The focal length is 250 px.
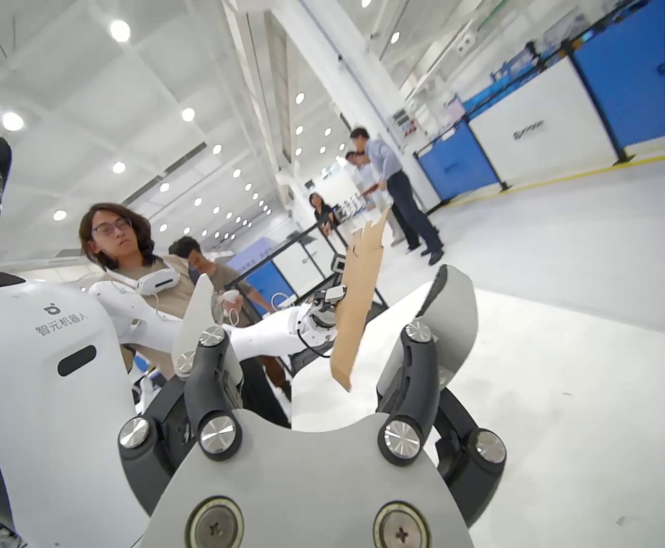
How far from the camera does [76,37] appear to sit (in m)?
2.025

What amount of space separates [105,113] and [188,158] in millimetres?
1460

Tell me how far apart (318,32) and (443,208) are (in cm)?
326.7

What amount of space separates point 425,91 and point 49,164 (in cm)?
614.3

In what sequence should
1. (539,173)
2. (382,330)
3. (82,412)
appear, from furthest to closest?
(539,173)
(382,330)
(82,412)

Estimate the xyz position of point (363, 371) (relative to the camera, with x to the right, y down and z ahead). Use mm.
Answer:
(113, 263, 656)

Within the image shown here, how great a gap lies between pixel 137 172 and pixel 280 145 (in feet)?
8.937

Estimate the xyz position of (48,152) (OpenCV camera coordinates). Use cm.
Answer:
(-315.1, -141.1, 268.7)

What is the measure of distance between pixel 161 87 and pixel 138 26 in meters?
0.717

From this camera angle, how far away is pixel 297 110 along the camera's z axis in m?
4.527

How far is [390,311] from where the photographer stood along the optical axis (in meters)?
0.861

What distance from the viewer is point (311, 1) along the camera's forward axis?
2.452 m

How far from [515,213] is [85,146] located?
5072 millimetres

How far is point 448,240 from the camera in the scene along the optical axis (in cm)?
300.3

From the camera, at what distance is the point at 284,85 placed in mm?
4061

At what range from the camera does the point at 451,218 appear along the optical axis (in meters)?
3.607

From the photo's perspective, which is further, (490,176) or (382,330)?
(490,176)

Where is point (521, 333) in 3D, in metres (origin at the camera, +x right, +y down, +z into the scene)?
(0.367, 0.111, 0.433)

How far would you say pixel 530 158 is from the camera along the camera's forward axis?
8.754 feet

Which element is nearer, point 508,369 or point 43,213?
point 508,369

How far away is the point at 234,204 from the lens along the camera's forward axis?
18.266 ft

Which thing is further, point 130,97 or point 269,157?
point 269,157

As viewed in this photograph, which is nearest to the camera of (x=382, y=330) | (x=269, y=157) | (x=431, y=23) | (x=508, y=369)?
(x=508, y=369)
